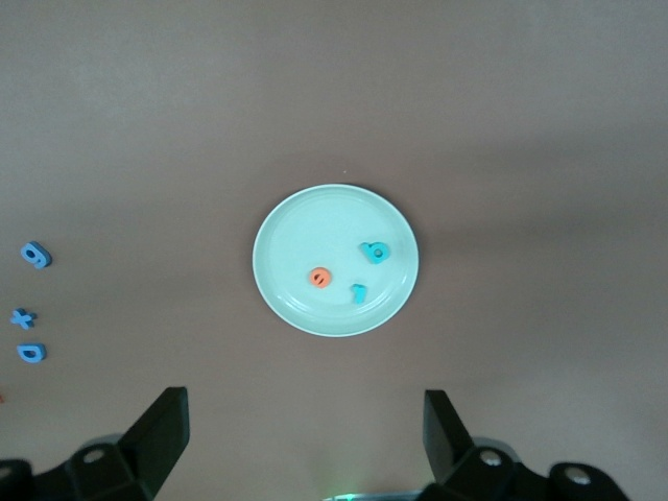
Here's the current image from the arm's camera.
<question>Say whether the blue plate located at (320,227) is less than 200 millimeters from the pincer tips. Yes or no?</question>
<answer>no</answer>
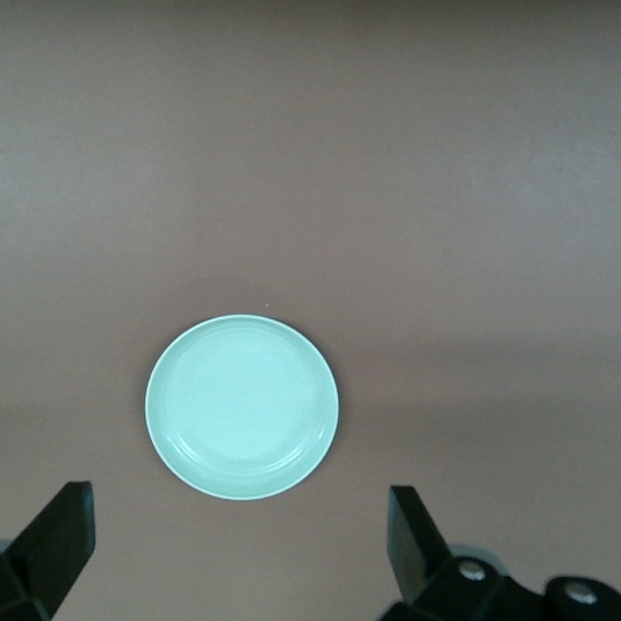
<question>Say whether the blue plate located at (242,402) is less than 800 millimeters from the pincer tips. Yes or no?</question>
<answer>yes</answer>
